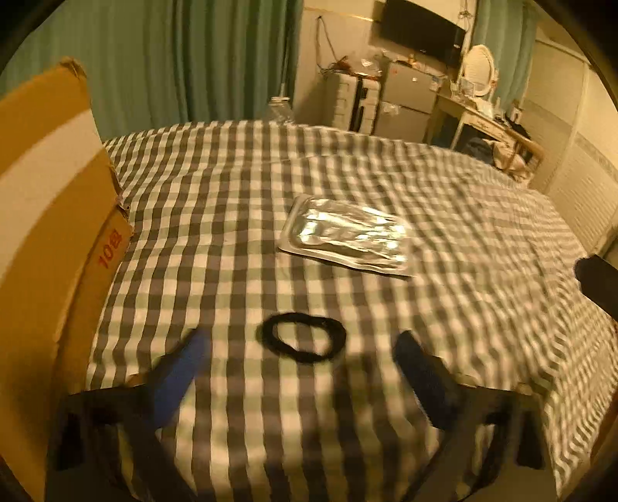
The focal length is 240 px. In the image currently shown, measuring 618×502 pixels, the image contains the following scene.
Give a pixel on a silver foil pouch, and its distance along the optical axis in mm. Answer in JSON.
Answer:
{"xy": [345, 234], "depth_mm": 160}

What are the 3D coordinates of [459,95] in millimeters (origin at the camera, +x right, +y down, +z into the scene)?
(1169, -1235, 1118)

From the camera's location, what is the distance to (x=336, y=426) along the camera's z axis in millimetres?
89

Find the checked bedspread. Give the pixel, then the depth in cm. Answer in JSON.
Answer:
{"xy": [444, 216], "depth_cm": 19.8}

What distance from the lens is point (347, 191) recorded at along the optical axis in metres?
0.198

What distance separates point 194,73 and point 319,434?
6.422 feet

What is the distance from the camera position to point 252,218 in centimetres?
16.4

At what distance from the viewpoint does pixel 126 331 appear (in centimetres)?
10.4

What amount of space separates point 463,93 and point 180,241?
2.059 metres

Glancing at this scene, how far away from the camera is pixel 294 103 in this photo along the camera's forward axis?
144.1 cm

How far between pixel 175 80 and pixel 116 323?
6.128ft

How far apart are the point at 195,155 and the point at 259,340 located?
189mm

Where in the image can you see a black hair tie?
(303, 337)

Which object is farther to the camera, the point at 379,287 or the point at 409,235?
the point at 409,235

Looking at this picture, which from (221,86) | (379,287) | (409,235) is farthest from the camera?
(221,86)

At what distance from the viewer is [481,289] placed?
0.477ft

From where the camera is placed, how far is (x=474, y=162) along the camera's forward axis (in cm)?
24.9

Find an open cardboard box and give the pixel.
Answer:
(50, 216)

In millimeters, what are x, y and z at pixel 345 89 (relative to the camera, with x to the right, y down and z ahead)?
(256, -987, 1063)

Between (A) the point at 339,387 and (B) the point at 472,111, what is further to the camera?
(B) the point at 472,111

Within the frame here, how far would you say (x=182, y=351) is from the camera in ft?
0.261
